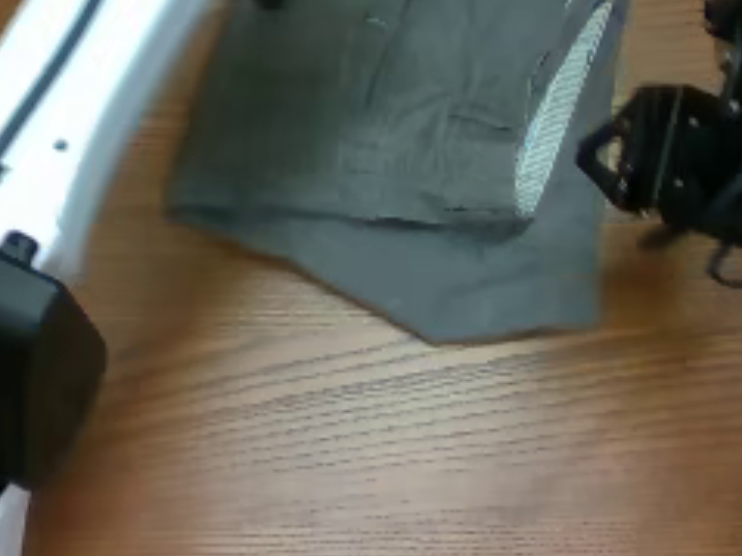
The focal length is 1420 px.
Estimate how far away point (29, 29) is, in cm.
49.4
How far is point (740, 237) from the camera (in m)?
0.73
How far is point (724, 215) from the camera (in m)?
0.71
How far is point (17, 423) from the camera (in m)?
0.48
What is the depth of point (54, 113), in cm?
48.2
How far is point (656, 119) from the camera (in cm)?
71.3
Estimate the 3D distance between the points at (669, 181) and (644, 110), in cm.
4.3
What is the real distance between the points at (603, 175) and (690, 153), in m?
0.06
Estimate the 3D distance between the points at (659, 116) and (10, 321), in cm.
37.7
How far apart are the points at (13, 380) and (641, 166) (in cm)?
37.0
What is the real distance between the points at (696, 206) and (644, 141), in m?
0.04
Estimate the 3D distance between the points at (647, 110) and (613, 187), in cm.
4.5
